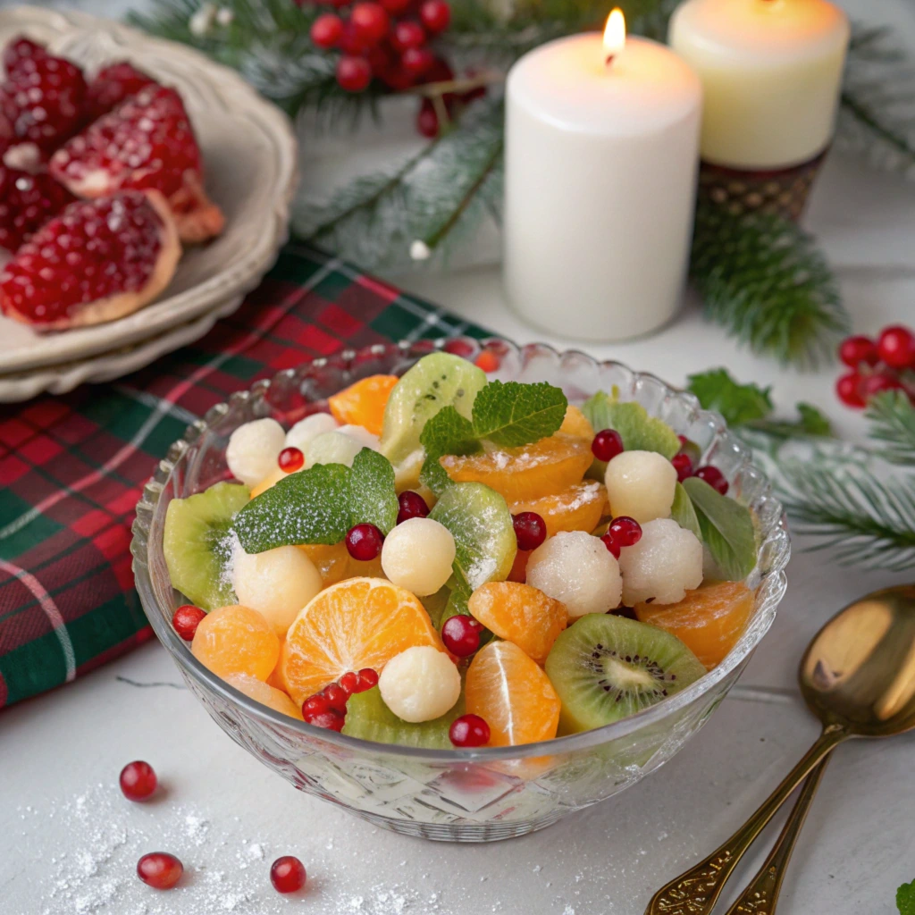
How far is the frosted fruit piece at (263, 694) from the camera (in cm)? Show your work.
Endpoints: (223, 677), (302, 716)
True size ~ 2.6 cm
Size in the image = sqrt((302 - 223)**2 + (716 - 677)**2) = 88 px
Focal length ~ 2360 px
Depth = focal length * true size / size in the image = 2360 * 2.6 / 88 = 69.7 cm
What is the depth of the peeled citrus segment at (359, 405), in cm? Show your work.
Endpoints: (394, 375), (374, 435)
True size ~ 2.0 cm
Size in the image = sqrt((394 - 374)**2 + (435 - 375)**2) = 63 px
Depth = focal length * true size / size in the image = 2360 * 2.0 / 63 = 74.9 cm
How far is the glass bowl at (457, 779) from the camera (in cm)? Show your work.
Endpoints: (134, 585), (784, 585)
True size ~ 19.0 cm
Size in the image = 784 - 134 = 650 px
Depth = focal length * true size / size in the image = 2360 * 19.0 / 650 = 69.0 cm
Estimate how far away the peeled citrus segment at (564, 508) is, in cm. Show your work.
Endpoints: (512, 515), (604, 486)
True size ~ 2.9 cm
Size in the image = sqrt((604 - 512)**2 + (515 - 486)**2) = 96 px
Depth = focal length * true size / size in the image = 2360 * 2.9 / 96 = 71.3 cm
